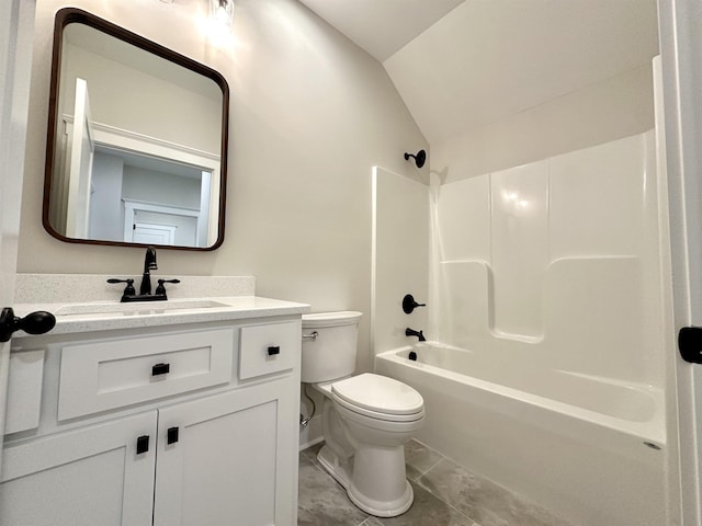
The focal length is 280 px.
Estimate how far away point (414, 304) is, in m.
2.158
